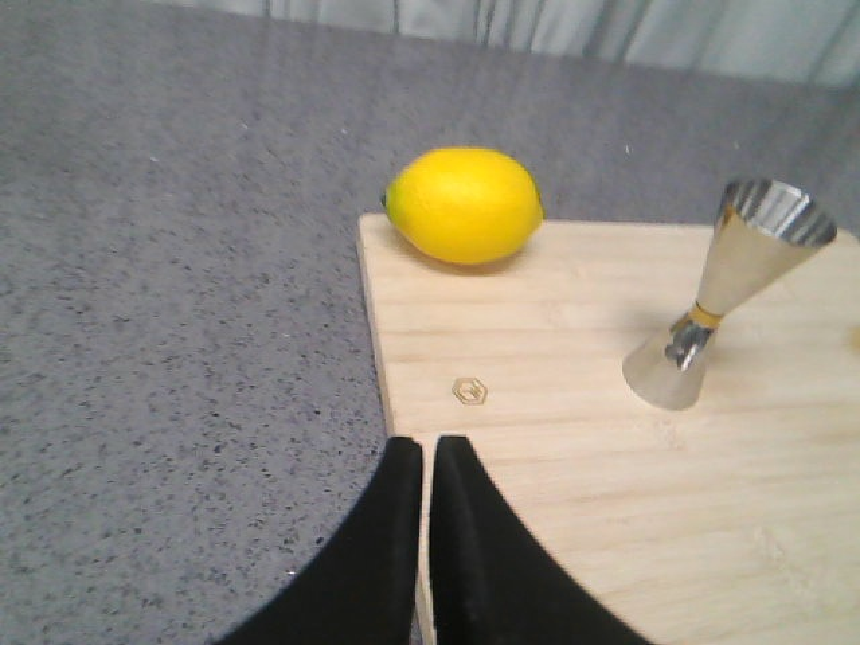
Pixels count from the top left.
Question: Which would a vertical shutter slit moving right-to-left across the frame expose last, the lemon or the jigger?
Answer: the lemon

Question: If a tracker's offset is estimated x minus true x (rightward positive), and it put the estimate on the jigger when the truth was the lemon, is the offset positive or negative?
Answer: positive

